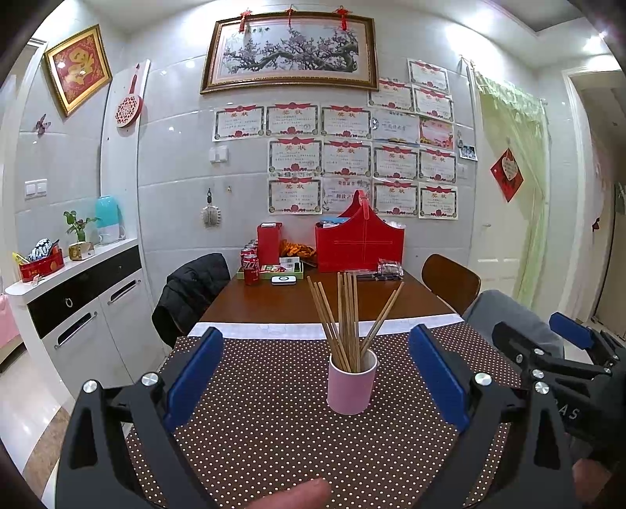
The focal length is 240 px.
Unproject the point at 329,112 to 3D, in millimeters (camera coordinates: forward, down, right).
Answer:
(1088, -780, 76)

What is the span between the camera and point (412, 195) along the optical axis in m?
1.238

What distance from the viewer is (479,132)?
1.132 metres

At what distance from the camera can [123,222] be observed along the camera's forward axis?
1135 millimetres

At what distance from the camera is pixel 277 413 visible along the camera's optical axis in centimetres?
37.3

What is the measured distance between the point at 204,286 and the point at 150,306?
79.2cm

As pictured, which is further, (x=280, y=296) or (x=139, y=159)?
(x=139, y=159)

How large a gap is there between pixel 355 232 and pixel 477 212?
0.936 m

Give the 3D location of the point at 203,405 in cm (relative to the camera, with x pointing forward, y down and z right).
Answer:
(36.4, 27.3, -21.3)

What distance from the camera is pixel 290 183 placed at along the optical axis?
118.8cm

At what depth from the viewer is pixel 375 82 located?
1018mm

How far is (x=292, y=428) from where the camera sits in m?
0.341

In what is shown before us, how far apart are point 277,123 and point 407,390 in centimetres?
124.8

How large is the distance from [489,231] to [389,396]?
159.3 centimetres

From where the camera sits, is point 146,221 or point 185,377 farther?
point 146,221

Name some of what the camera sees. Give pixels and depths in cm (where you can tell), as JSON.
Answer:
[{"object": "white cabinet", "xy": [78, 309]}, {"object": "black jacket", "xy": [191, 289], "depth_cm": 79.4}, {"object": "red basket", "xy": [358, 244], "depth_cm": 108.8}, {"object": "pink cup", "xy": [351, 385], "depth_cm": 34.5}, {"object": "red box", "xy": [269, 242], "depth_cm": 112.2}, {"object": "phone", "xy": [283, 280], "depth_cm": 97.9}]

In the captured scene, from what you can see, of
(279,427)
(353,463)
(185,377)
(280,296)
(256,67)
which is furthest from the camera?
(256,67)

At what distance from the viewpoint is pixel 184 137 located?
3.492 feet
